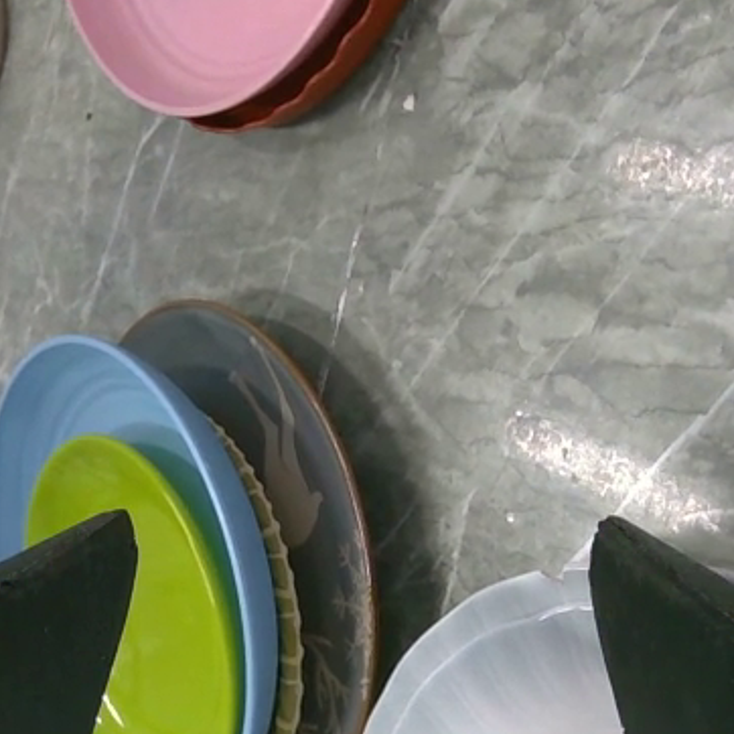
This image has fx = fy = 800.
Starting from the centre of the picture, which direction leads toward the pink plate at <191, 33>, left or right? left
Would the part of the pink plate at <191, 33> be in the half of this photo touching the neighbouring image if the neighbour went on the right? no
Is it false that the gold-patterned brown plate at <199, 343> sits right of the photo's centre? yes
